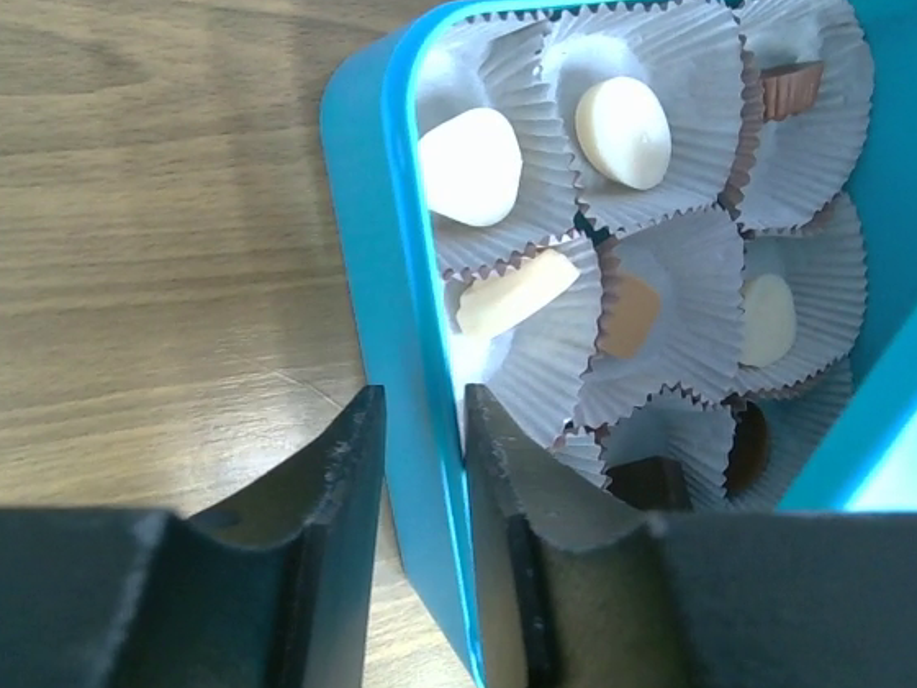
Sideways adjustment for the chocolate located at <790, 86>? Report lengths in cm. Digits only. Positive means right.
11.4
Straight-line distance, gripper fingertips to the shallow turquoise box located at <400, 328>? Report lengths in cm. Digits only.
1.6
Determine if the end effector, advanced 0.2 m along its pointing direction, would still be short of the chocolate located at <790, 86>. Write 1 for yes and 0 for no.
0
